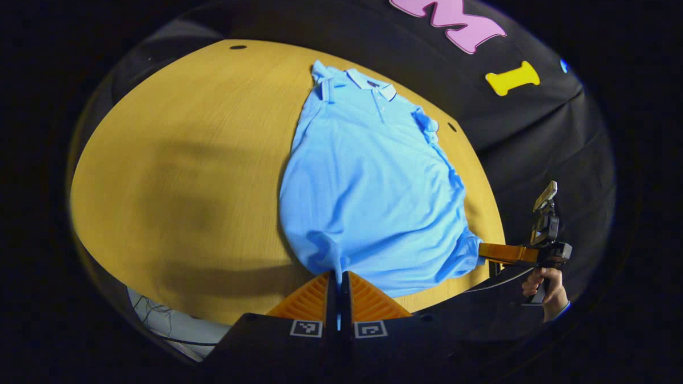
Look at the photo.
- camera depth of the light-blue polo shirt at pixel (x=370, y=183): 10 in
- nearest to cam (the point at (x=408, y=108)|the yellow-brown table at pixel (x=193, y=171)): the yellow-brown table at pixel (x=193, y=171)
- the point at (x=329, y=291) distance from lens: 4 in
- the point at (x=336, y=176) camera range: 9 in
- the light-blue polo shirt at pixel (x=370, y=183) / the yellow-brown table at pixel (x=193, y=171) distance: 8 in
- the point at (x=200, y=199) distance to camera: 5 in
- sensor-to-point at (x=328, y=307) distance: 3 in
